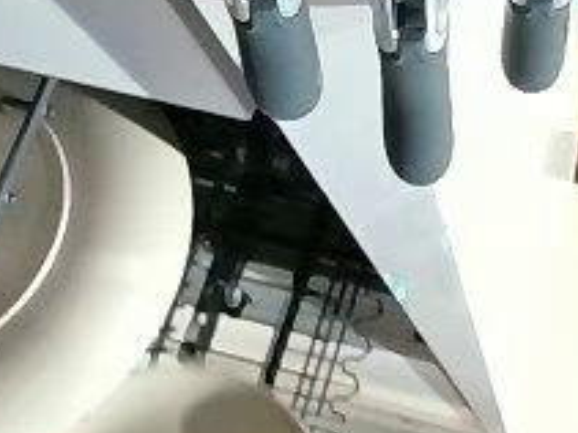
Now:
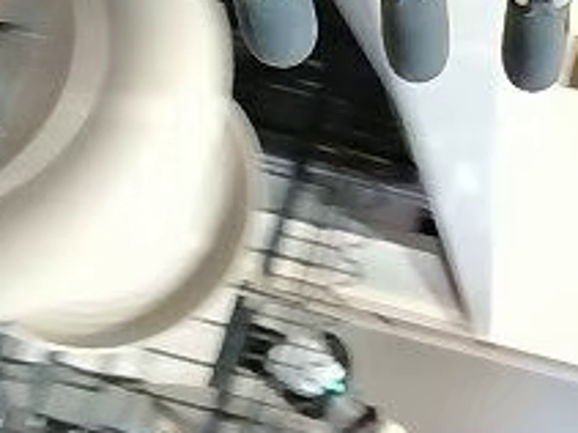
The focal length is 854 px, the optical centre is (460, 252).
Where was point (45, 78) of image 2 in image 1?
[24, 237]
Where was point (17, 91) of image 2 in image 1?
out of view
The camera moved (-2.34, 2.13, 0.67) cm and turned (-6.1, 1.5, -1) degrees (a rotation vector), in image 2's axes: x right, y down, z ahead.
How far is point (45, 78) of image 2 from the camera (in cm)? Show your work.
Match in image 1: (24, 237)
Lens distortion: small
With the camera's turn undone = (24, 237) rotated by (6.1, -1.5, 1) degrees = (-7, 137)
Shift in y = 137 - 78 = 59 px
Pixels from centre = 137 - 252 = -115 px
Depth = (focal length * move down - pixels from centre * move ahead) / shift = (854 * 2.13 - (-115) * 0.67) / 59 = (1819.02 - (-77.05)) / 59 = 1896.07 / 59 = 32.1 cm
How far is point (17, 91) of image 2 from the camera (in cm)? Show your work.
Match in image 1: out of view, so can't triangulate
Depth by eye: about 32.4 cm
